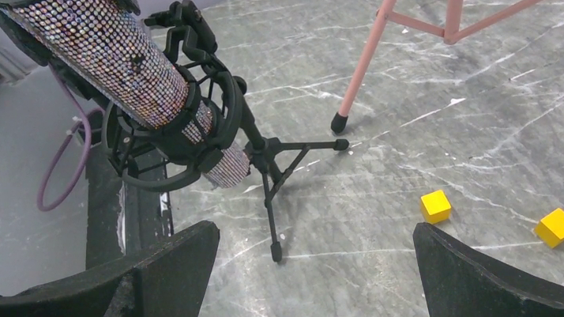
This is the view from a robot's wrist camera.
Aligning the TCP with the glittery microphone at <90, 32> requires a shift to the left.
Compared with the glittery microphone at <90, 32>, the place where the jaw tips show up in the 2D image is lower.
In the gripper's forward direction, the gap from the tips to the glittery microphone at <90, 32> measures 6.4 centimeters.
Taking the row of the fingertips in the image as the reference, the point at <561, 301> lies below it.
